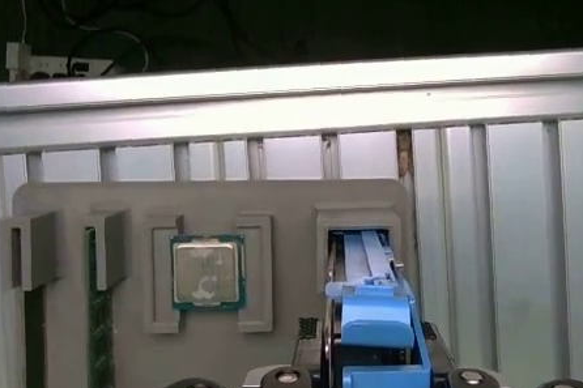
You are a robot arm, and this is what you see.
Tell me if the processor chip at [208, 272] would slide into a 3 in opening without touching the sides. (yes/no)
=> Yes.
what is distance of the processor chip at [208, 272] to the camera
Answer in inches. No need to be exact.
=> 10 in.
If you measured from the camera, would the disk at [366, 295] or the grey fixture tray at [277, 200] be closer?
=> The disk.
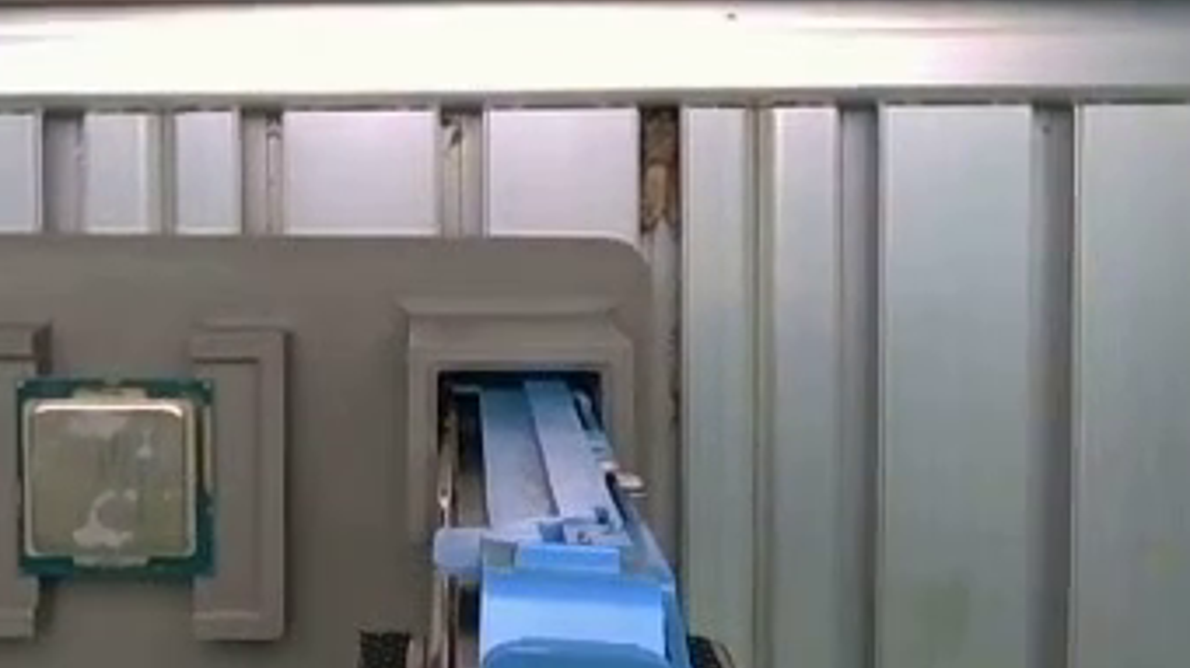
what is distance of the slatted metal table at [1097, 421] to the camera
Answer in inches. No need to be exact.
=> 11 in.
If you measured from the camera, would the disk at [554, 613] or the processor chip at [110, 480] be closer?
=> The disk.
